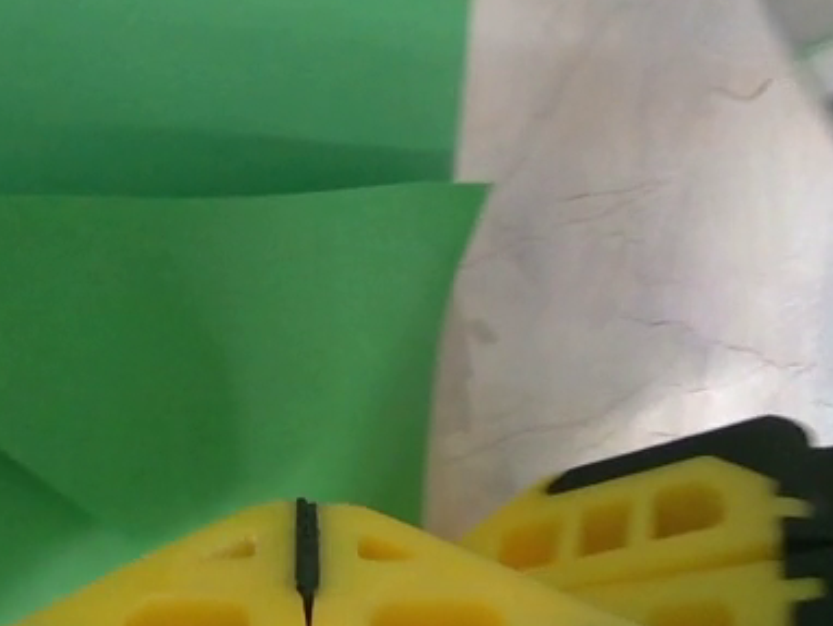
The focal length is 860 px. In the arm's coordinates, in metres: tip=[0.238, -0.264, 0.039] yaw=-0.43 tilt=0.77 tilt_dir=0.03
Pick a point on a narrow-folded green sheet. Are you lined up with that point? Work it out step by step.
Narrow-folded green sheet: at (44, 18)
Where the gripper would land if lowered vertically: (213, 499)
Error right in the picture ≈ -0.018 m
Error up in the picture ≈ 0.057 m
Picture right, in the arm's axes = (cos(yaw), sin(yaw)) = (cos(-0.43), sin(-0.43)) = (0.909, -0.417)
Picture up, in the arm's axes = (-sin(yaw), cos(yaw)) = (0.417, 0.909)
Move = error right × picture right + error up × picture up = -0.018 × (0.909, -0.417) + 0.057 × (0.417, 0.909) = (0.007, 0.059) m
Goal = tip + move = (0.238, -0.264) + (0.007, 0.059) = (0.245, -0.205) m
Length of the move = √(0.007² + 0.059²) = 0.059 m
Lined up (within 0.02 m)? 0.059 ≥ 0.02, so no
